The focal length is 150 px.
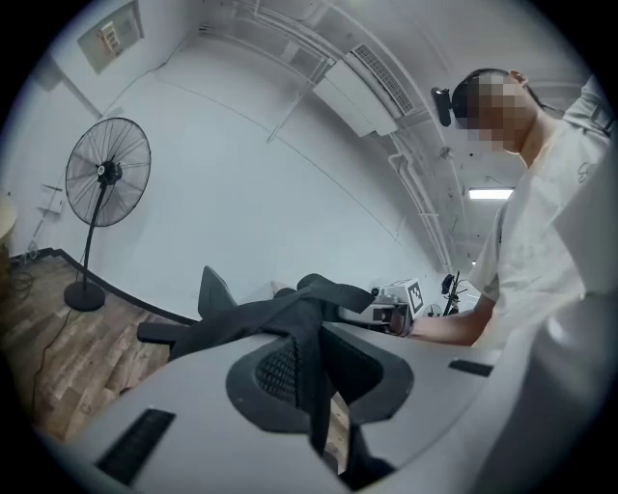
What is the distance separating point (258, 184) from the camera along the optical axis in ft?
4.278

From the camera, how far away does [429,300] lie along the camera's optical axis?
160.43 inches

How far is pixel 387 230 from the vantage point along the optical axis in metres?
2.387

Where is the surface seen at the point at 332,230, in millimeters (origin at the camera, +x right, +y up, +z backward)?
(257, 238, -1805)

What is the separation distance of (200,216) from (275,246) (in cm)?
77.3

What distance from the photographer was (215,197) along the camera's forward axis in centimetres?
113.7

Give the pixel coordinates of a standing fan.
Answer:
(106, 173)

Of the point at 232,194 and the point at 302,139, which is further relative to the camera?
the point at 302,139

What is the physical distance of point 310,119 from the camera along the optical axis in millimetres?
1433

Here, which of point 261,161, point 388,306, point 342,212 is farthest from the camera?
point 342,212

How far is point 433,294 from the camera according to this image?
13.726 feet

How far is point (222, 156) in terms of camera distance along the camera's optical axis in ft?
3.585

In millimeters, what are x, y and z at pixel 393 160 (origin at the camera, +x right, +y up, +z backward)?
(1142, 1248, -1710)

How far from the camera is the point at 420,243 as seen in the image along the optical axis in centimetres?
320.8

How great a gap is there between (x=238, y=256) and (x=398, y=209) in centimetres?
275.5

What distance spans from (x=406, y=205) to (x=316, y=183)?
84.30 inches

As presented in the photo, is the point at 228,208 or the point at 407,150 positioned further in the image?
the point at 407,150

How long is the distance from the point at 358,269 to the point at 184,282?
2164 mm
